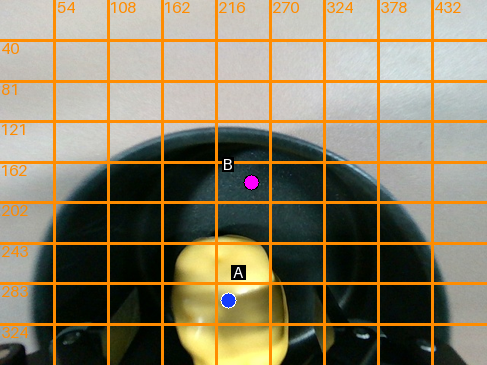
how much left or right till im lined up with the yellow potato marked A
Should be 0.2 centimetres to the right.
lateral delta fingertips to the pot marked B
Estimate: 1.5 centimetres to the right.
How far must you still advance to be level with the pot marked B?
2.8 centimetres more.
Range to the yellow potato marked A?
It's 14.7 centimetres away.
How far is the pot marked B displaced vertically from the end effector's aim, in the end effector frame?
Roughly 5.7 centimetres up.
